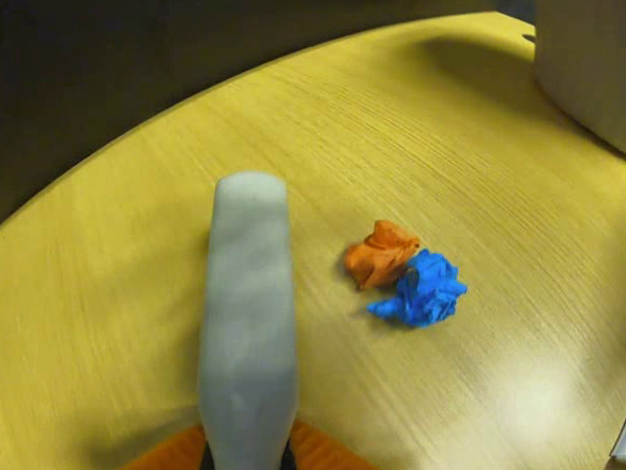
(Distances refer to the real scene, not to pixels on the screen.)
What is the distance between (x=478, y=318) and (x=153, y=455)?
0.557ft

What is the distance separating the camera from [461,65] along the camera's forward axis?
1.012 feet

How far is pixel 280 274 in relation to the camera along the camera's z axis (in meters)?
0.135

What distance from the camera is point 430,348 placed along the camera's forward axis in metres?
0.160

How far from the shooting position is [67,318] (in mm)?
180

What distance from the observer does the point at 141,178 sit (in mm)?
246

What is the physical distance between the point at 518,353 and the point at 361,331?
9.2 cm

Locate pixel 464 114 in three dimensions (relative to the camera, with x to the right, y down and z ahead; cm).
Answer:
(13.5, -11.8, 25.8)

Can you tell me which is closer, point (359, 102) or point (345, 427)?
point (345, 427)

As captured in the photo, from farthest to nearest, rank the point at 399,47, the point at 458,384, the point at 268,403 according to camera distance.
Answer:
the point at 399,47 > the point at 458,384 > the point at 268,403

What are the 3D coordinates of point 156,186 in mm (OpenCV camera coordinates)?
(-116, -44, 238)

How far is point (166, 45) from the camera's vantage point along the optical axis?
0.236 metres

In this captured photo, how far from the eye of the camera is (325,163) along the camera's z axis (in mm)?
235

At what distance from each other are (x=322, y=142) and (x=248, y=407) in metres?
0.207

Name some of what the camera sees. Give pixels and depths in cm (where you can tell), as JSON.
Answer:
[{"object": "wooden desktop", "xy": [115, 284], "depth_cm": 19.2}, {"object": "grey broom", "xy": [248, 305], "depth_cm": 12.6}, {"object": "blue paper wad", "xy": [425, 289]}, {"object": "orange paper wad", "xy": [380, 254]}, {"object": "bin", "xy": [612, 59]}]

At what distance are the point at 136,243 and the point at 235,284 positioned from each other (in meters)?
0.120

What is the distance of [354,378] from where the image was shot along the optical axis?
0.154 meters
